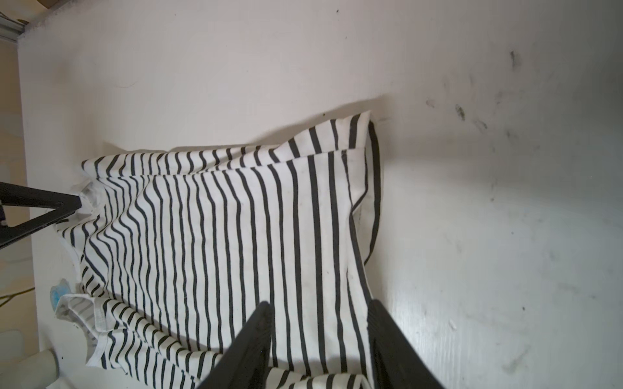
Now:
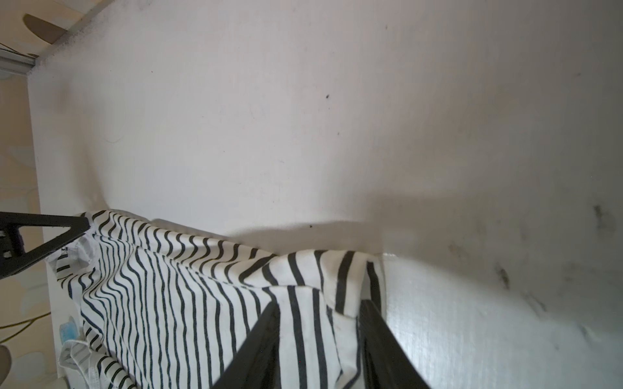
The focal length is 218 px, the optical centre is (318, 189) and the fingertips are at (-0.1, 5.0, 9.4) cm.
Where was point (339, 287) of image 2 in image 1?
[351, 132]
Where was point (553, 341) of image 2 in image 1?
[491, 145]
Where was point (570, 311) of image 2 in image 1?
[501, 123]
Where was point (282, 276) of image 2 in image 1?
[303, 146]
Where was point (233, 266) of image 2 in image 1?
[261, 148]
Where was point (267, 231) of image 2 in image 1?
[286, 129]
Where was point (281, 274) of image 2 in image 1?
[303, 145]
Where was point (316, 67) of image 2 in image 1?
out of view
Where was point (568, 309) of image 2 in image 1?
[499, 122]
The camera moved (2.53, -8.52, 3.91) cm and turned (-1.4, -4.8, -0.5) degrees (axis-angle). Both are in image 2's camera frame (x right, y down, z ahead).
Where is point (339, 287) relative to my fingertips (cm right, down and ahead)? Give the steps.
Match in image 1: (351, 132)
Lens distortion: small
Corrected for the turn = (351, 132) rotated by (1.4, 4.8, 0.5) degrees = (371, 126)
Disparity in y = 126 − 287 = -161 px
Pixels from centre = 126 − 189 = -63 px
Depth = (focal length × move down − pixels from centre × move ahead) / disparity = (218 × (-8.52) − (-63) × 3.91) / (-161) = (-1857.36 − (-246.33)) / (-161) = -1611.03 / (-161) = 10.0 cm
Right of the camera ≈ 1.0 cm
Down from the camera ≈ 4.2 cm
Offset = (right, down, depth) − fingertips = (1.0, 4.2, 10.0) − (-0.1, 5.0, 9.4) = (1.1, -0.8, 0.6) cm
Is that point where the fingertips would close? maybe
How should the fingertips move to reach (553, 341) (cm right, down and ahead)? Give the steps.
Match in image 1: (491, 145)
Lens distortion: small
Corrected for the turn = (491, 145) rotated by (1.4, 4.8, 0.5) degrees = (524, 138)
Disparity in y = 138 − 341 = -203 px
Pixels from centre = 138 − 189 = -51 px
Depth = (focal length × move down − pixels from centre × move ahead) / disparity = (218 × (-8.52) − (-51) × 3.91) / (-203) = (-1857.36 − (-199.41)) / (-203) = -1657.95 / (-203) = 8.2 cm
Right of the camera ≈ 8.8 cm
Down from the camera ≈ 5.4 cm
Offset = (right, down, depth) − fingertips = (8.8, 5.4, 8.2) − (-0.1, 5.0, 9.4) = (8.9, 0.4, -1.2) cm
Is that point where the fingertips would close? no
